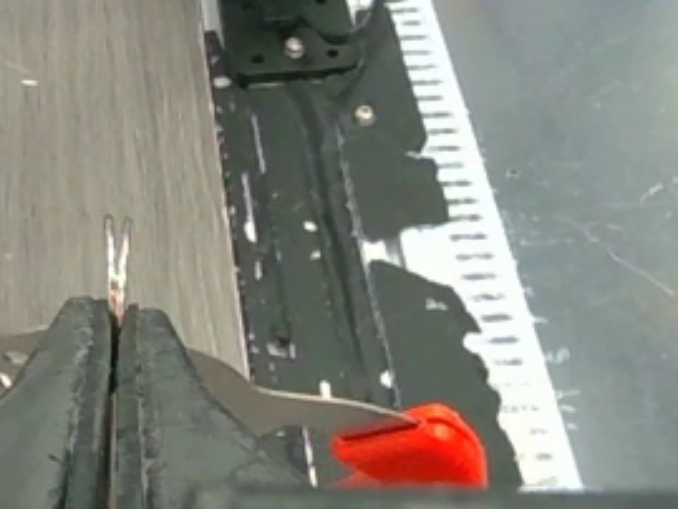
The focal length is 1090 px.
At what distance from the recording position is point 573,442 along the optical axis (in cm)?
48.5

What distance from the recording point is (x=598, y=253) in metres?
0.541

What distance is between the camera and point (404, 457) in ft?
0.580

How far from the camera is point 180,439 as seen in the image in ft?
0.308

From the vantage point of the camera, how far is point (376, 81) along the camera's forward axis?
1.922ft

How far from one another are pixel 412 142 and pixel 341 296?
0.321 feet

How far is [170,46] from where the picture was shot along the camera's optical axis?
589 millimetres

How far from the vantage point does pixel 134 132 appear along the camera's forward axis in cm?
55.4

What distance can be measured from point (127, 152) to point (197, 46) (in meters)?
0.082

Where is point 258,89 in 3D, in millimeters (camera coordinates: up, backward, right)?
(87, -576, -44)

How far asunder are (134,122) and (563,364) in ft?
0.781

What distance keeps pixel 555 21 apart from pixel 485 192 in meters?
0.130

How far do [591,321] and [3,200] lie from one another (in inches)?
11.04

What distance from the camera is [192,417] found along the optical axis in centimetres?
10.0

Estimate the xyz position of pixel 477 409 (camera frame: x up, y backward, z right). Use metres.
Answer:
(-0.065, -0.486, 0.056)

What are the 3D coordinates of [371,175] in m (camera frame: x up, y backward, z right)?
(0.040, -0.552, 0.014)

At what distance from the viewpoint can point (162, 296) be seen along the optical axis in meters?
0.503
